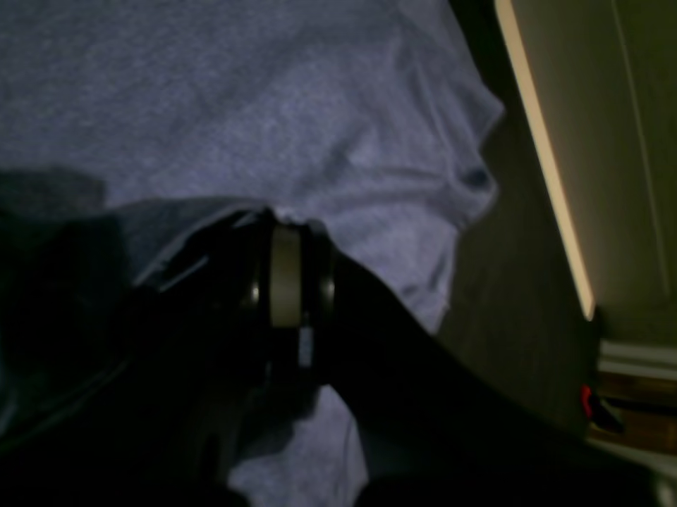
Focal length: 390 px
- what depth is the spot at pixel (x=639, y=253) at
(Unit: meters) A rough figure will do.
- Approximately 0.64 meters.
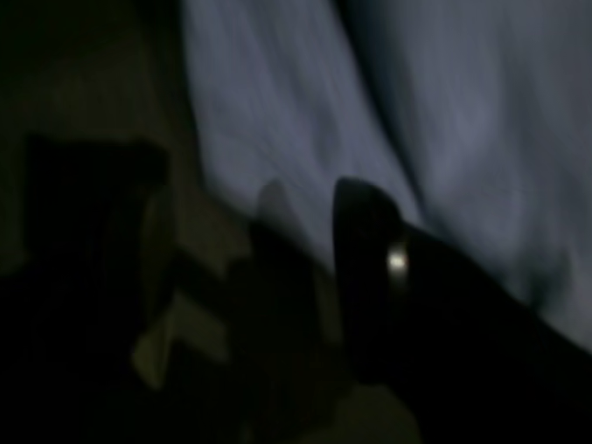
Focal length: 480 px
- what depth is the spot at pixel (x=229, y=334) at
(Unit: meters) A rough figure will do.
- Approximately 0.14 meters.
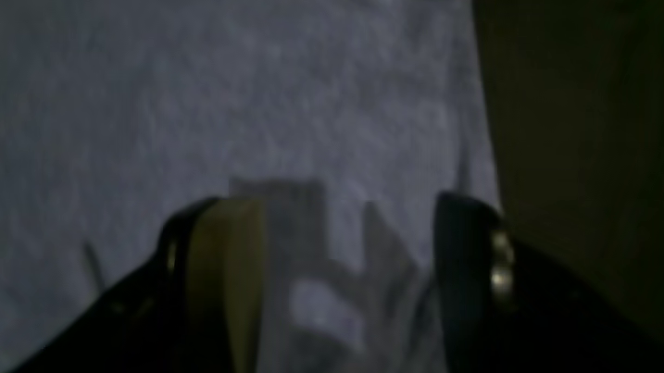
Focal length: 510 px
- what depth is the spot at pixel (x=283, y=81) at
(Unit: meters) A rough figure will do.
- Approximately 0.22 meters.
